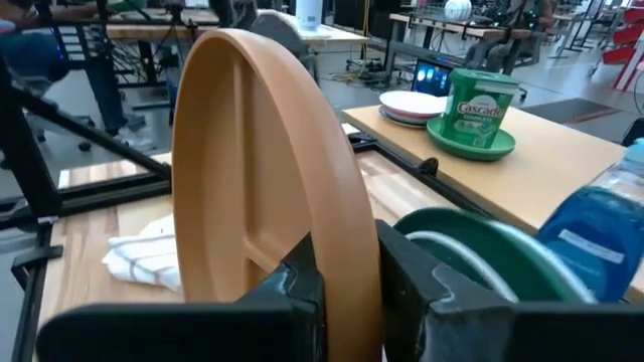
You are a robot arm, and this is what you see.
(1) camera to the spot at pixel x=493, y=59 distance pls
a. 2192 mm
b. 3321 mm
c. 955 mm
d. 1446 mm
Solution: b. 3321 mm
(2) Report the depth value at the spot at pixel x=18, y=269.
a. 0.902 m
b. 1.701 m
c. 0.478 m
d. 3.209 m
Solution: c. 0.478 m
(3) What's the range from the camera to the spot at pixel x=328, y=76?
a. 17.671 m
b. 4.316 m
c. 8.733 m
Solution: b. 4.316 m
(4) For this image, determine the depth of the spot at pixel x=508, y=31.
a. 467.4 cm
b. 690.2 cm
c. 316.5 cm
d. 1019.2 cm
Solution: c. 316.5 cm
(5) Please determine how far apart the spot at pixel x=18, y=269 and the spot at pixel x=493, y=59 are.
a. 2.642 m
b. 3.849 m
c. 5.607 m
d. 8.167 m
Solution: b. 3.849 m
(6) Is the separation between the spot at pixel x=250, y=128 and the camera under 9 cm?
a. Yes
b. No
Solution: b. No
